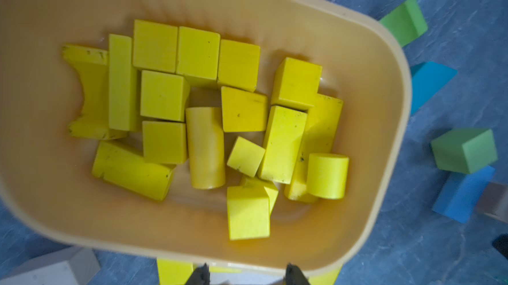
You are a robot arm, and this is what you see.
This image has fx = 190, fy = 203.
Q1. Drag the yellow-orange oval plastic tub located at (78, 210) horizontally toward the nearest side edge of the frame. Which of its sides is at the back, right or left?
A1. right

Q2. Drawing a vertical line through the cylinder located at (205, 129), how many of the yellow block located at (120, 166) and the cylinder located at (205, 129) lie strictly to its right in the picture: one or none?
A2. none

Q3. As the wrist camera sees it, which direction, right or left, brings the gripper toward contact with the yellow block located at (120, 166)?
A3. left

